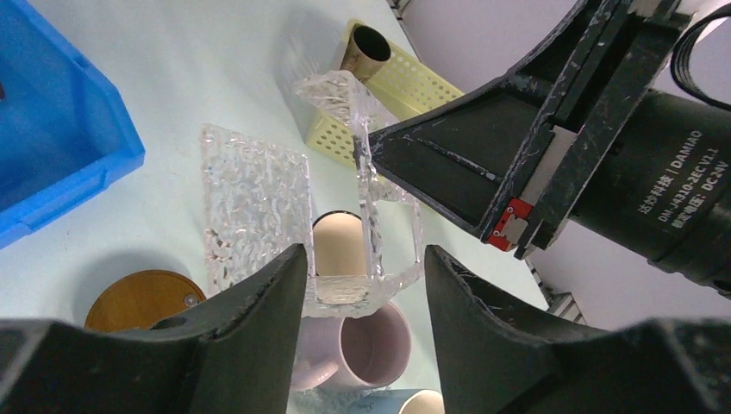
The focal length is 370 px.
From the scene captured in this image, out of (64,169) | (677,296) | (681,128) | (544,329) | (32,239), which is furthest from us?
(677,296)

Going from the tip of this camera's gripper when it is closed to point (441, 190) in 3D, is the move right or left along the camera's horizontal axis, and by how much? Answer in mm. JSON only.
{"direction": "right", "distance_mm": 35}

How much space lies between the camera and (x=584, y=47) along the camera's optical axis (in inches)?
5.17

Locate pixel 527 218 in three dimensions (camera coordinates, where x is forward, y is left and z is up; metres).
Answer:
(0.134, -0.057, -0.004)

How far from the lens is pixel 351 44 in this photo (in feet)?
1.747

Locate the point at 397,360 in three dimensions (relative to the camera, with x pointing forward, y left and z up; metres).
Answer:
(0.399, -0.032, -0.165)

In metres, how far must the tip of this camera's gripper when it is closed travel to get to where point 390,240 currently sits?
0.398

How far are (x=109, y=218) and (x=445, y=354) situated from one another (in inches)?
15.22

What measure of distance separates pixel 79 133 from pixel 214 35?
23.0cm

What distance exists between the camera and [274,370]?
0.098 m

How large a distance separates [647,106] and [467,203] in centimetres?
7.2

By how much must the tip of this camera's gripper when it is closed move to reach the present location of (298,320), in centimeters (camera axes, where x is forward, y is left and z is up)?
(-1.9, 2.3, -2.1)

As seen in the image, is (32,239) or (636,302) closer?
(32,239)

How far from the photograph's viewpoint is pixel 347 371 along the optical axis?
1.162 feet

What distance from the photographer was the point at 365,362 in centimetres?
43.0

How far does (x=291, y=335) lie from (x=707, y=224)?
0.136m

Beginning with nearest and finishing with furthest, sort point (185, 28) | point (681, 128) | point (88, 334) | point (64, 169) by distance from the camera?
1. point (88, 334)
2. point (681, 128)
3. point (64, 169)
4. point (185, 28)

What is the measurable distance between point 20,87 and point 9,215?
0.526 feet

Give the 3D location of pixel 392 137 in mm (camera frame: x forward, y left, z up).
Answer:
(185, -12, 35)

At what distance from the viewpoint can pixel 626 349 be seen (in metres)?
0.037

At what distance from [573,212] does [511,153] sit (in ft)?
0.108

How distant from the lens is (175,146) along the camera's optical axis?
0.431 m

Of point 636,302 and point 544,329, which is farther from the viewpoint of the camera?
point 636,302

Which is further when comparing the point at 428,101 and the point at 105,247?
the point at 428,101

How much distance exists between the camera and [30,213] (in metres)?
0.296

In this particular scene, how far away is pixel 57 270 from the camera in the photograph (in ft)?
1.091

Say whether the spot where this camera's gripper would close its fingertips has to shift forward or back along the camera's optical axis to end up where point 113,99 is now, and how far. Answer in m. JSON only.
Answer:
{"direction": "forward", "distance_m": 0.160}
